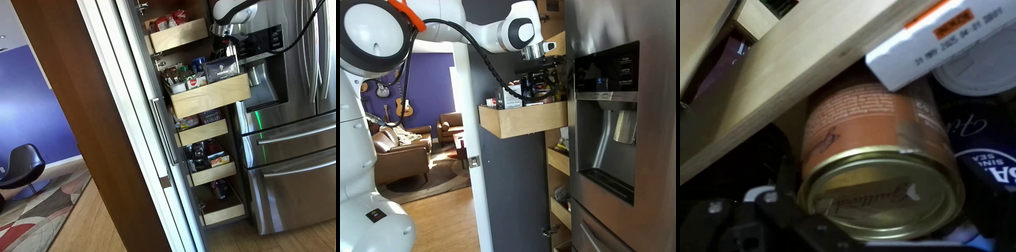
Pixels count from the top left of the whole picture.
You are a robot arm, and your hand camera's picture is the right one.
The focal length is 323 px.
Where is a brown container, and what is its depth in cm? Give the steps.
Location: (855, 120)
Endpoints: (801, 148), (955, 160)
Span in the image = √((955 - 801)² + (160 - 148)²) = 154 px
True span ≈ 6.8 cm
Distance = focal length · true span / span in the image = 323 · 6.8 / 154 = 14.3 cm
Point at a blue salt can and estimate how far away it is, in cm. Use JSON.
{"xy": [1000, 146], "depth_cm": 18.3}
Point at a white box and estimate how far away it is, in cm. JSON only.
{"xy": [965, 27], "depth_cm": 12.6}
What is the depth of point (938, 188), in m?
0.142
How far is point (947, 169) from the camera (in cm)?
13.3
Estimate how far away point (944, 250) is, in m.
0.093
